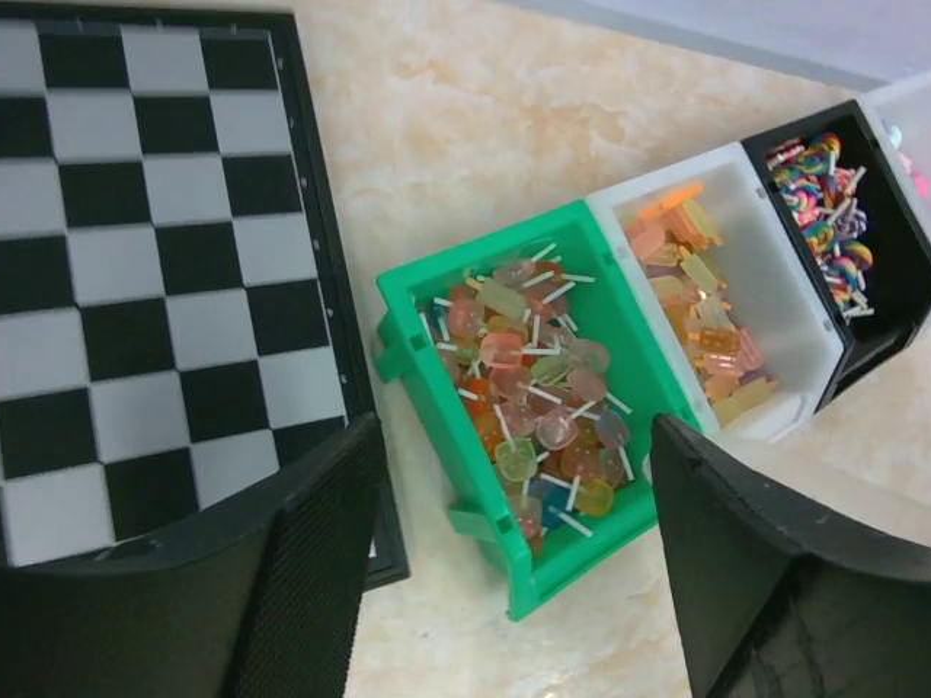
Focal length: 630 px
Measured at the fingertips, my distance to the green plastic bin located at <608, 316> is 20 cm.
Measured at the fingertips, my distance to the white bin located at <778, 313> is 30 cm.
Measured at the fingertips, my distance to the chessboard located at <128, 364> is 23 cm.
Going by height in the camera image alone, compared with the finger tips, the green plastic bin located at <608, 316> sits higher.
